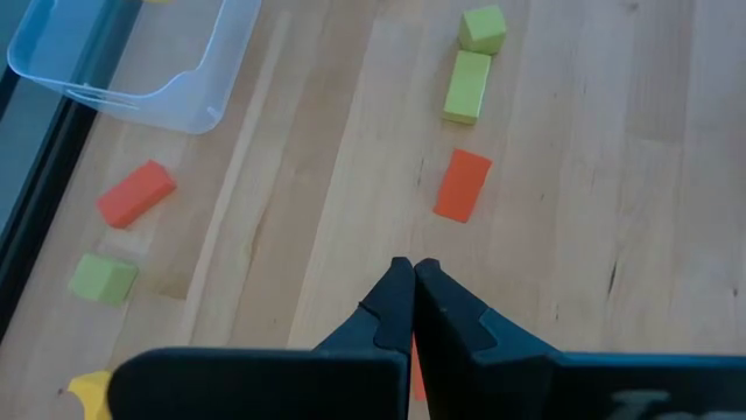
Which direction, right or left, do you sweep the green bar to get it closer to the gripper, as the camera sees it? left
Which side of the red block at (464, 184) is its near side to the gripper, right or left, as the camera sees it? left
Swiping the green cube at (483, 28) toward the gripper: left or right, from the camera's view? left
